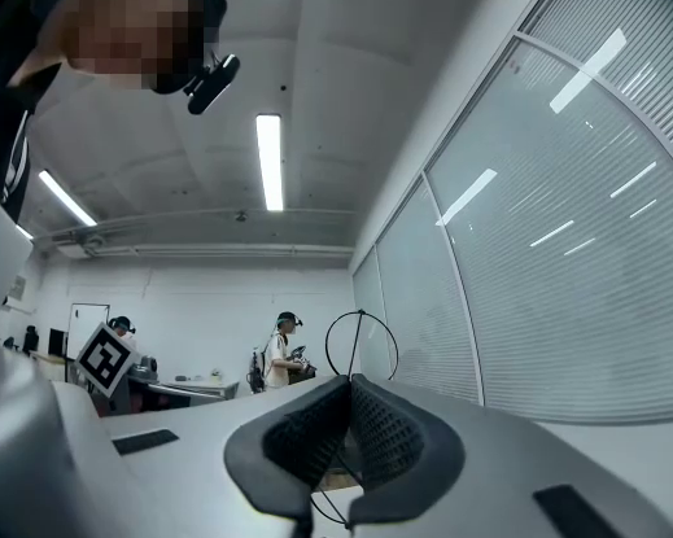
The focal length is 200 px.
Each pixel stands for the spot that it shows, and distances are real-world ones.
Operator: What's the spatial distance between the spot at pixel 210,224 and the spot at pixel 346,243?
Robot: 2.72 meters.
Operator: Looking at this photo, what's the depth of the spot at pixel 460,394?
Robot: 0.92 meters.
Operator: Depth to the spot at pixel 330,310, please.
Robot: 3.36 meters.
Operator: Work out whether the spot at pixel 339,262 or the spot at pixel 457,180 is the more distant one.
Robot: The spot at pixel 339,262.
